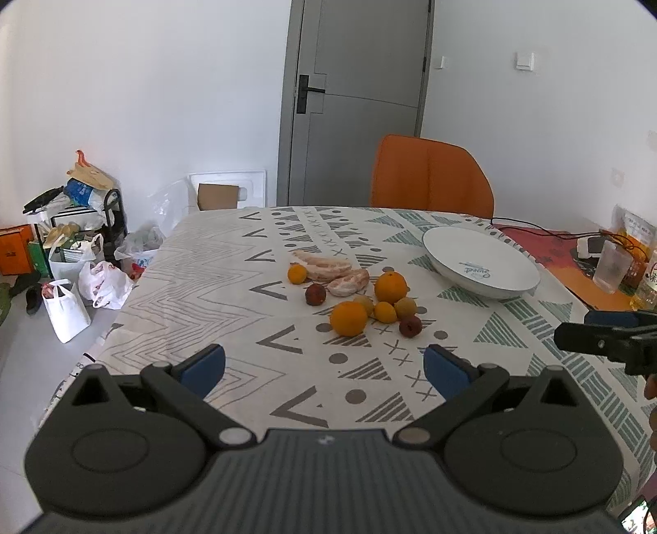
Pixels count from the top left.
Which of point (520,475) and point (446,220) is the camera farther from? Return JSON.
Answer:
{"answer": "point (446,220)"}
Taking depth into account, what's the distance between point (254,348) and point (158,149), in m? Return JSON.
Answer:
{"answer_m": 1.672}
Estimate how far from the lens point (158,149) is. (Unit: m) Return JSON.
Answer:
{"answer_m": 1.457}
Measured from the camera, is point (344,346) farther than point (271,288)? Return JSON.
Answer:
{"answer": false}
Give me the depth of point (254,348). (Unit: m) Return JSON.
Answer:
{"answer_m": 0.281}
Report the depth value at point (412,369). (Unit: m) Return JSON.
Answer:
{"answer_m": 0.277}
